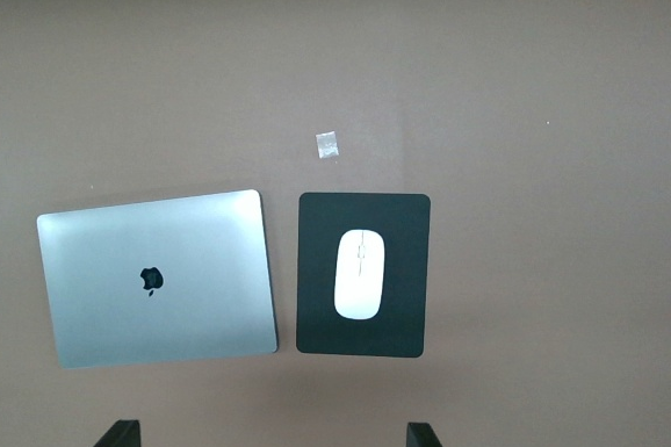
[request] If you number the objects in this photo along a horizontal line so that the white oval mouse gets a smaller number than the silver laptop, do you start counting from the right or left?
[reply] right
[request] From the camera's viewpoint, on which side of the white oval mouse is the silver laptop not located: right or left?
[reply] right
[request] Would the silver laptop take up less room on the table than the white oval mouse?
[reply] no
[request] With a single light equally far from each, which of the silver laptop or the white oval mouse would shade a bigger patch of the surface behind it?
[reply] the silver laptop
